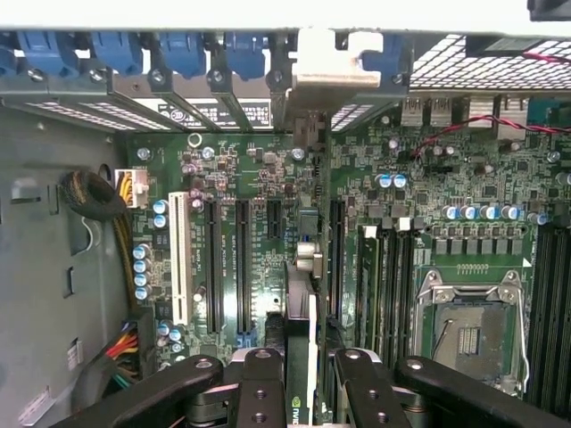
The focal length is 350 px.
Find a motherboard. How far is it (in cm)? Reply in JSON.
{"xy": [429, 229], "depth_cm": 23.6}
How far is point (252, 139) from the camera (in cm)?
22.7
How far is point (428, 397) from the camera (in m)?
0.093
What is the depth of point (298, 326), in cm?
12.9
